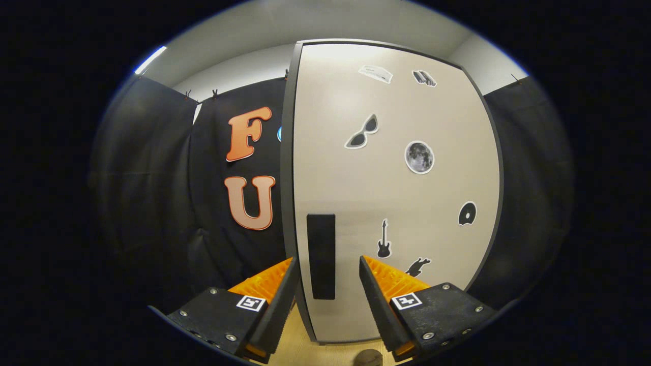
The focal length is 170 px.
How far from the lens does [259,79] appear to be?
0.83 metres

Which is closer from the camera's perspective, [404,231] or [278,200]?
[404,231]

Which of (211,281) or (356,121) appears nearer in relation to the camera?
(356,121)

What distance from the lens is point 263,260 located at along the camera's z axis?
0.78 meters

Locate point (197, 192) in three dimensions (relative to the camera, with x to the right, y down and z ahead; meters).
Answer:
(-0.840, 0.020, 0.815)

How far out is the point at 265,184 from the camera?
75.9cm

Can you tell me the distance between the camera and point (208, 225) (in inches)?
31.51

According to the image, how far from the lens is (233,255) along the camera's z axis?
2.588ft

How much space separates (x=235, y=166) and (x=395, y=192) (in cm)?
85.8

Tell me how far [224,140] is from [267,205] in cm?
54.3

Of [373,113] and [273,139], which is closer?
[373,113]

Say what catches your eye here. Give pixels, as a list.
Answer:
- handle [321,255]

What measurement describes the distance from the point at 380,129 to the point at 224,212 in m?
0.93

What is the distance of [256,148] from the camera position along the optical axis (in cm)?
77.7

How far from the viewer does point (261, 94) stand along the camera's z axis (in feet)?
2.59

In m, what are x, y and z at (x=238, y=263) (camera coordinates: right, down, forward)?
(-0.541, 0.500, 0.792)

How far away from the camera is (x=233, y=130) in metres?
0.80
